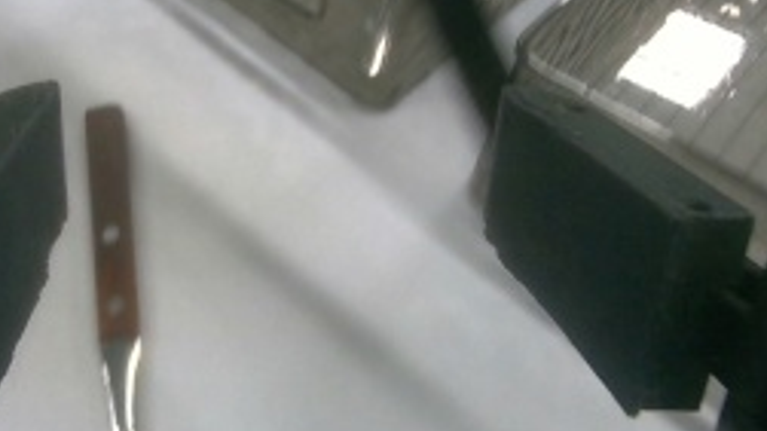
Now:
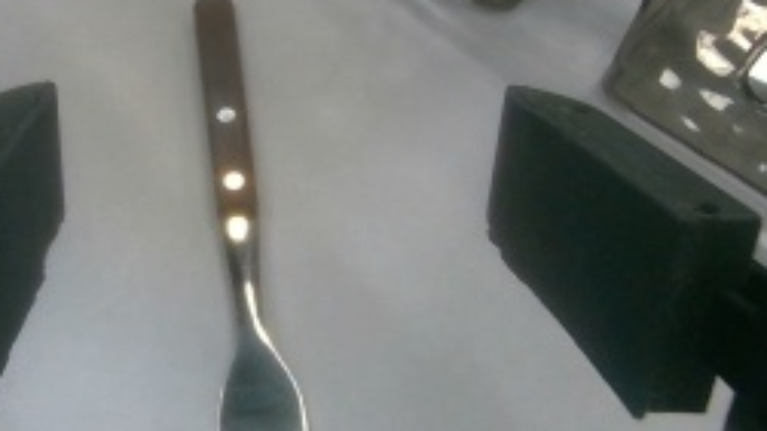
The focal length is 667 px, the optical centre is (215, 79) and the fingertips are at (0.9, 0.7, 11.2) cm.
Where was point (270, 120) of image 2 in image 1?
[158, 232]
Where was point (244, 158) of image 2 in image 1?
[121, 285]
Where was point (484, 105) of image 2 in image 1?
[361, 211]
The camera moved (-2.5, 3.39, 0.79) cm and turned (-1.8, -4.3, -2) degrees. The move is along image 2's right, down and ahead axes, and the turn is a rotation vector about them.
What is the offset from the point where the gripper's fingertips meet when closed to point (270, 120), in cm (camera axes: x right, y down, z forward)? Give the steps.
Match in image 1: (158, 232)
Lens distortion: small
Corrected for the turn = (158, 232) rotated by (1.8, 4.3, 2) degrees = (204, 208)
Disparity in y = 208 - 120 = 88 px
Pixels from centre = 208 - 79 = 129 px
Depth = (focal length × move down - pixels from centre × move ahead) / disparity = (667 × 3.39 - 129 × 0.79) / 88 = (2261.13 - 101.91) / 88 = 2159.22 / 88 = 24.5 cm
Right of the camera = (x - centre x) × depth / focal length = (270 - 215) × 24.5 / 667 = 2.0 cm
Down from the camera = (y - centre y) × depth / focal length = (120 - 79) × 24.5 / 667 = 1.5 cm
From the fingertips = (right, down, depth) - fingertips = (2.0, 1.5, 24.5) - (0.9, 0.7, 11.2) = (1.1, 0.8, 13.3) cm
Would closing now pinch that exact spot? no
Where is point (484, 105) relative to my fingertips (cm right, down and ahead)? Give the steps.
Match in image 1: (361, 211)
Lens distortion: small
Corrected for the turn = (361, 211) rotated by (1.8, 4.3, 2) degrees = (409, 198)
Disparity in y = 198 - 105 = 93 px
Pixels from centre = 198 - 79 = 119 px
Depth = (focal length × move down - pixels from centre × move ahead) / disparity = (667 × 3.39 - 119 × 0.79) / 93 = (2261.13 - 94.01) / 93 = 2167.12 / 93 = 23.3 cm
Right of the camera = (x - centre x) × depth / focal length = (484 - 215) × 23.3 / 667 = 9.4 cm
Down from the camera = (y - centre y) × depth / focal length = (105 - 79) × 23.3 / 667 = 0.9 cm
From the fingertips = (right, down, depth) - fingertips = (9.4, 0.9, 23.3) - (0.9, 0.7, 11.2) = (8.5, 0.2, 12.1) cm
Would closing now pinch that exact spot? no
